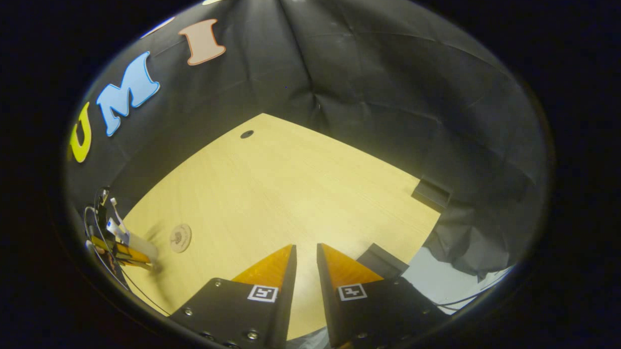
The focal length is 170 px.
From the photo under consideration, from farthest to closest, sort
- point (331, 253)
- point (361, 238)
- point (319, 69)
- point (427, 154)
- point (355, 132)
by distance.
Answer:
1. point (355, 132)
2. point (319, 69)
3. point (427, 154)
4. point (361, 238)
5. point (331, 253)

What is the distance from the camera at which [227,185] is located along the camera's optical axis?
0.390 metres

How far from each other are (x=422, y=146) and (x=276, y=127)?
0.539 metres

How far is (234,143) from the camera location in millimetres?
561

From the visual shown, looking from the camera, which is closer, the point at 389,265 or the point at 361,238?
the point at 389,265

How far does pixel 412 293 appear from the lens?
0.165 ft

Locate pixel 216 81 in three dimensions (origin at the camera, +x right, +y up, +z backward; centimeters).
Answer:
(-37.4, 44.8, -49.9)

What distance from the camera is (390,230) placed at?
0.752 ft

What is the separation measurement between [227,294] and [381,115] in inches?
26.70

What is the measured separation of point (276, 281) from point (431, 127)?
59.9 centimetres

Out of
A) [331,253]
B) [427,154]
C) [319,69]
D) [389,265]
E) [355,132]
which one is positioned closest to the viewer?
[331,253]

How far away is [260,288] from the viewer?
6.4 centimetres

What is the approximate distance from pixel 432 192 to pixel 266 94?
76.1cm

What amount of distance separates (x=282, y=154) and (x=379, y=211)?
29.3 centimetres

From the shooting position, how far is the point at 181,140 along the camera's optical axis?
53.6cm

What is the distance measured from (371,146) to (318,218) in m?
0.560

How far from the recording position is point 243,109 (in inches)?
26.16

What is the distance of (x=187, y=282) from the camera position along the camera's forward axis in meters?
0.196

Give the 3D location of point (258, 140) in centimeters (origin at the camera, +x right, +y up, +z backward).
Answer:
(-17.4, 13.5, -53.1)

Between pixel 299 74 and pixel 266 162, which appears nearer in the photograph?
pixel 266 162

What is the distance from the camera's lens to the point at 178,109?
45.1cm

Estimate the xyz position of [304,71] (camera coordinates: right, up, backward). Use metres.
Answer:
(-0.020, 0.568, -0.659)

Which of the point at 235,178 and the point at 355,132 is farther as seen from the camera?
the point at 355,132
